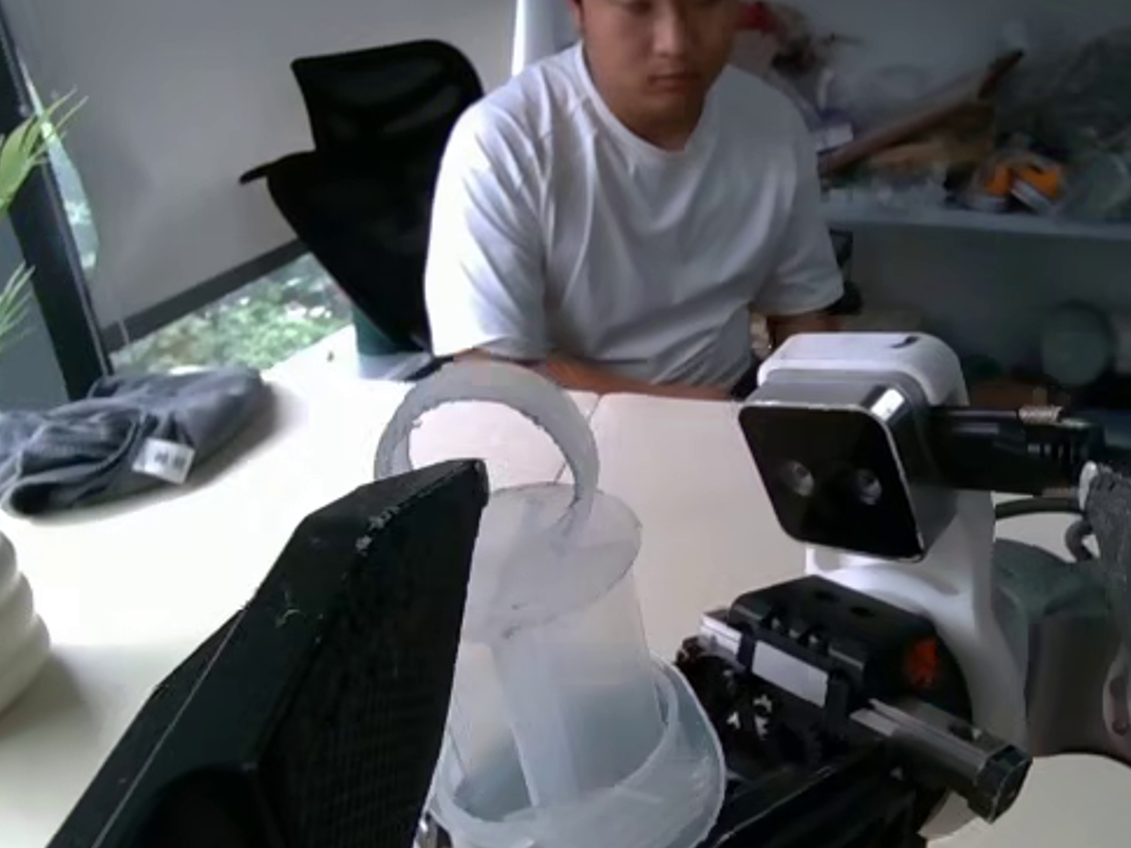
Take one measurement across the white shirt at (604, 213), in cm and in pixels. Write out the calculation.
Real span ≈ 46.9 cm
Opposite edges: (438, 191), (827, 243)
Span in the image = √((827 - 438)² + (243 - 191)²) = 392 px
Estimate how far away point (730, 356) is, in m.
1.141
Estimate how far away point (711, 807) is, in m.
0.142
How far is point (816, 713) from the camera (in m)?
0.189
